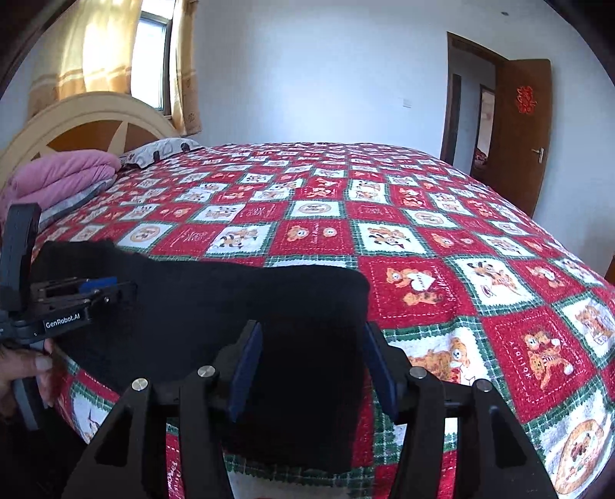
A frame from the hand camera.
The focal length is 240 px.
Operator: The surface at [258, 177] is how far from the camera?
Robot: 0.583 metres.
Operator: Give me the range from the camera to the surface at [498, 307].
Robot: 0.152 metres.
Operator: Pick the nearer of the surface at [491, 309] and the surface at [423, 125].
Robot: The surface at [491, 309].
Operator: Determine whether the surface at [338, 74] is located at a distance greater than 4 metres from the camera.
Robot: No.
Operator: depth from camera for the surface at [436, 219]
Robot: 0.346 metres.
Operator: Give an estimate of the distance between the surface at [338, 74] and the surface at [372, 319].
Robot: 2.410 metres.
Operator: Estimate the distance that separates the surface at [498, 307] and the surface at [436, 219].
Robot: 0.228 metres.
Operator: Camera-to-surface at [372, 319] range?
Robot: 0.170 metres.
